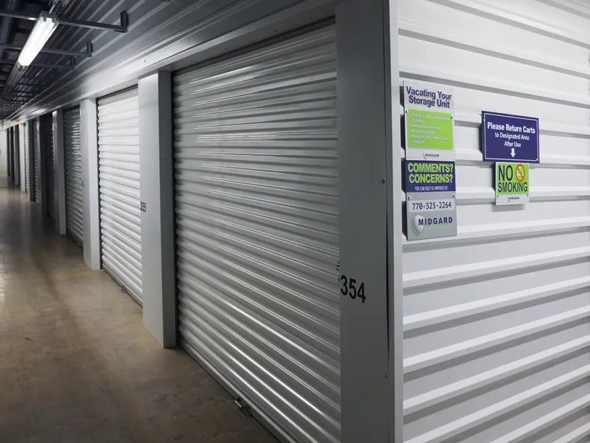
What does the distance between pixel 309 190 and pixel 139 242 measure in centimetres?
361

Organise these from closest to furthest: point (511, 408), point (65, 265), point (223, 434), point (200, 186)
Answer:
point (511, 408), point (223, 434), point (200, 186), point (65, 265)

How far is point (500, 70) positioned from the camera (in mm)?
2835

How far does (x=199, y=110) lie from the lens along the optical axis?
430 centimetres

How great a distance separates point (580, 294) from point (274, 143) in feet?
6.99

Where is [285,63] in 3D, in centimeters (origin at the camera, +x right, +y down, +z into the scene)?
(-6, -97, 317)

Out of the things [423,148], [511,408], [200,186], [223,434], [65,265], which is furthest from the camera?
[65,265]

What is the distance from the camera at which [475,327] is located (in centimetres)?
272

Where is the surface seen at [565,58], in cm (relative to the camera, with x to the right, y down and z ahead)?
(162, -98, 318)

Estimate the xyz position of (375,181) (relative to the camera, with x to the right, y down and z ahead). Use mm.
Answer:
(360, -180, 2343)

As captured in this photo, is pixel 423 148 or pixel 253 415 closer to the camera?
pixel 423 148

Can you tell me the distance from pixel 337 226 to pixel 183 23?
2.23 m

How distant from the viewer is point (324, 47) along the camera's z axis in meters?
2.84

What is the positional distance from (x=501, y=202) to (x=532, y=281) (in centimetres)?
56

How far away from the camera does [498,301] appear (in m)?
2.82

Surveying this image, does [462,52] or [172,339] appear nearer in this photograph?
[462,52]

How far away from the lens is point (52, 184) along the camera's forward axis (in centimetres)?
1346

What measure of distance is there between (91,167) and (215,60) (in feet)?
14.8

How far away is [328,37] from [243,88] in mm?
1013

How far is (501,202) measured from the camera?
110 inches

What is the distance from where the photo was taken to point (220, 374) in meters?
4.16

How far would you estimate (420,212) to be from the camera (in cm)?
240

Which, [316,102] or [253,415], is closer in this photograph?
[316,102]
